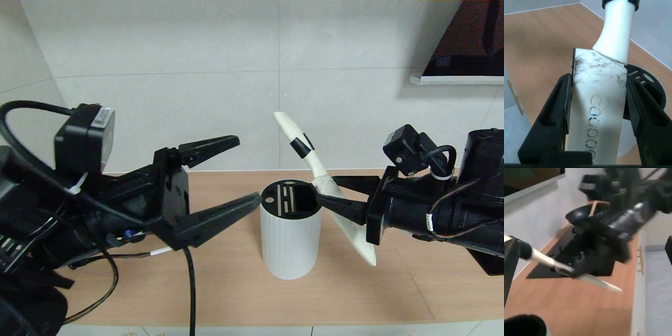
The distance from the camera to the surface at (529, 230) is 112.5 cm.
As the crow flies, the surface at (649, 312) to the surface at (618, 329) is 113.2 cm.
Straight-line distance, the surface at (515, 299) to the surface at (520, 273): 21.6 cm.
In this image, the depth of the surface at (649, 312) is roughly 158.1 cm.
